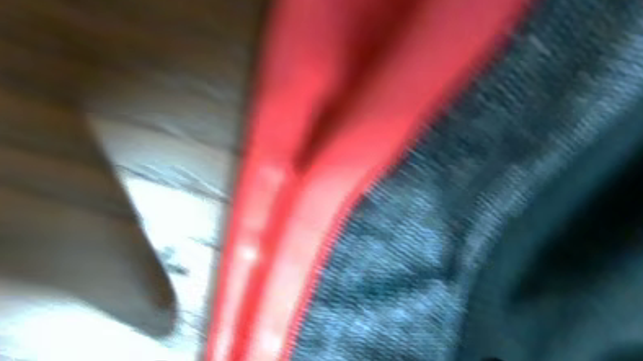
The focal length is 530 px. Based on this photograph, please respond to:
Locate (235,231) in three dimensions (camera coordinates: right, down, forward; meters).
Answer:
(-0.015, 0.009, 0.094)

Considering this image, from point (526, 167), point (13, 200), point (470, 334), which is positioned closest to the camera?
point (13, 200)

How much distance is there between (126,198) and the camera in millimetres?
85

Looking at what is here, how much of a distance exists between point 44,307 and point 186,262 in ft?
0.08

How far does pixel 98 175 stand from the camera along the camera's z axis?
0.08m

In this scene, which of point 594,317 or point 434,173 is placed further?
point 594,317

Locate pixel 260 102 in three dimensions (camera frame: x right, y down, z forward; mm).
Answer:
(-10, -12, 83)

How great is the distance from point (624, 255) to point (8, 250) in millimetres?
132

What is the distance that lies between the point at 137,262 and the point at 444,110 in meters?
0.06

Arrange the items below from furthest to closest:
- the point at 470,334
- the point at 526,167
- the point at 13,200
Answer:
the point at 470,334
the point at 526,167
the point at 13,200

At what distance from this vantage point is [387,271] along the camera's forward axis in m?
0.11

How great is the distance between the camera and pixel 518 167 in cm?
10.2

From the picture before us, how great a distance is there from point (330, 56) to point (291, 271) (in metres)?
0.04

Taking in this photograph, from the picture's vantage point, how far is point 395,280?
109 mm

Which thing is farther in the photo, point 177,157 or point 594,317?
point 594,317

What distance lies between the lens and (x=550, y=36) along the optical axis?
9.0 centimetres

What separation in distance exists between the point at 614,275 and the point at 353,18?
0.323 ft

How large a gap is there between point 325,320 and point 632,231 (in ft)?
0.25

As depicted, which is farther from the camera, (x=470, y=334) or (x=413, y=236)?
(x=470, y=334)

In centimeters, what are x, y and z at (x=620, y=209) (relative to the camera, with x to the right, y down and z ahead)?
(7.0, 0.7, 12.3)

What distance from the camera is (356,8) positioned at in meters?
0.08

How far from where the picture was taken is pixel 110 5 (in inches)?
2.76

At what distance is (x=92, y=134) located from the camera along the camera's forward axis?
7.8 centimetres
